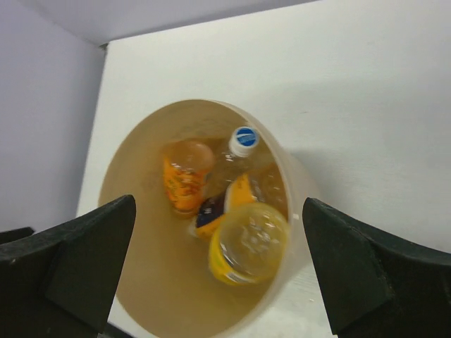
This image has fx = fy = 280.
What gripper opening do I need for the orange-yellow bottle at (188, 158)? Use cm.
Around 5.4cm, I'd say.
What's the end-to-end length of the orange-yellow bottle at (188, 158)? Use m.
It measures roughly 0.104m.
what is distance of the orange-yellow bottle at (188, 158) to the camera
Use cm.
33.7cm or so.
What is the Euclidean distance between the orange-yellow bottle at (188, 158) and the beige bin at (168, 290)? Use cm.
Roughly 15.7cm.
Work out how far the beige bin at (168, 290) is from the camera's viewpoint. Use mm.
About 324mm from the camera.
